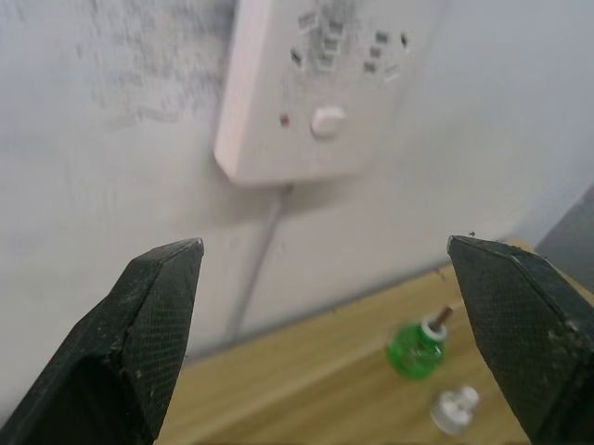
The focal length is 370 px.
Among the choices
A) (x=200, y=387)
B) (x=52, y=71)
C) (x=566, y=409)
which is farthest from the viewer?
(x=200, y=387)

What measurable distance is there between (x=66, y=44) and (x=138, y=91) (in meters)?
0.029

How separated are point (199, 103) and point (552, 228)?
0.801 meters

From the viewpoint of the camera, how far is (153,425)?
0.219ft

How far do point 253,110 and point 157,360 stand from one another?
0.370 feet

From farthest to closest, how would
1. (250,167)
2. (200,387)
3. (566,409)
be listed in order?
(200,387)
(250,167)
(566,409)

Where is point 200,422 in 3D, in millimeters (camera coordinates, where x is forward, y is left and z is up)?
(250, 63, -137)

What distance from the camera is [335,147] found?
19.6 centimetres

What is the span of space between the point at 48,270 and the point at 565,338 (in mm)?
204

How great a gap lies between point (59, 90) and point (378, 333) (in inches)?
12.20

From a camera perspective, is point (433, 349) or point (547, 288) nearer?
point (547, 288)

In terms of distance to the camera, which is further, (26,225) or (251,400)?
(251,400)

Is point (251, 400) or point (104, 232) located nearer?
point (104, 232)

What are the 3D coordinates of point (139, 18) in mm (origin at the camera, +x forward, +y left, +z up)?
(137, 57, 75)

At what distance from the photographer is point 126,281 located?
0.073 metres

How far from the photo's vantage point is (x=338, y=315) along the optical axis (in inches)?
13.90

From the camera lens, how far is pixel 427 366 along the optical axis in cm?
32.0

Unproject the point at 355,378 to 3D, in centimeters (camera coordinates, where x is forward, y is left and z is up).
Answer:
(30.5, -5.0, -13.1)

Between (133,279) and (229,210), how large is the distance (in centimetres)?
14.6

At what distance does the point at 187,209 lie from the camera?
20.1 centimetres

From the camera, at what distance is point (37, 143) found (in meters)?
0.144

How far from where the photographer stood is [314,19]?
0.466 feet

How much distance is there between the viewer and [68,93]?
13.9 centimetres
